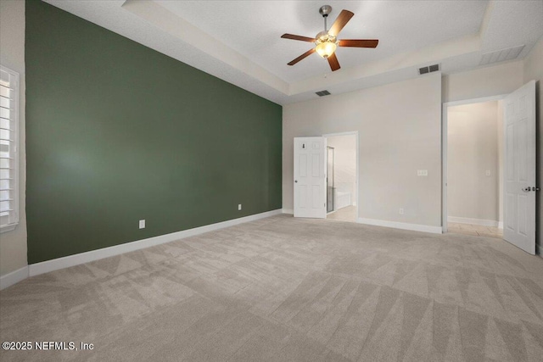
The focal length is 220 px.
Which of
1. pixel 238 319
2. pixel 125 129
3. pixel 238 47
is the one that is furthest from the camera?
pixel 238 47

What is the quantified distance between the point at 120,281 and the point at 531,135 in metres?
5.68

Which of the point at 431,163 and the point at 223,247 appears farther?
the point at 431,163

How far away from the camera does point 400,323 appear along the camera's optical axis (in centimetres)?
162

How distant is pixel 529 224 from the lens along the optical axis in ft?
10.4

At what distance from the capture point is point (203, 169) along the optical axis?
426cm

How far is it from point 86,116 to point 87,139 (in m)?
0.29

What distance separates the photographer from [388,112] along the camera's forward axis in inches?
190

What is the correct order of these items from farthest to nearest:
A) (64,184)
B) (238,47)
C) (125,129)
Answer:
(238,47)
(125,129)
(64,184)

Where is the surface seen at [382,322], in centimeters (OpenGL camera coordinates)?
(83, -106, -163)

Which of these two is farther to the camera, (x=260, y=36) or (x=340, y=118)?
(x=340, y=118)

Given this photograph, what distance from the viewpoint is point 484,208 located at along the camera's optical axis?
493cm

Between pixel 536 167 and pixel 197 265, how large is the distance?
500 cm

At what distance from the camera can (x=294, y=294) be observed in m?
2.01

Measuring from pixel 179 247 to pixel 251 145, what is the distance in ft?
9.72

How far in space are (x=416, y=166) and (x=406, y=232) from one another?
1.39 m

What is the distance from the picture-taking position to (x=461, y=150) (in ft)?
16.9

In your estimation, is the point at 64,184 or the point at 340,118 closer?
the point at 64,184

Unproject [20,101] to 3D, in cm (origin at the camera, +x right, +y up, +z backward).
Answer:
(-264, 84, -229)

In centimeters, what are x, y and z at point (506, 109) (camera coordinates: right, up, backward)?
(402, 122, -372)

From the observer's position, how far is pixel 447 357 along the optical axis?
1.31 metres

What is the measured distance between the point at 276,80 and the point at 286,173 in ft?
8.21

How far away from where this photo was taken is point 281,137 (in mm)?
6473
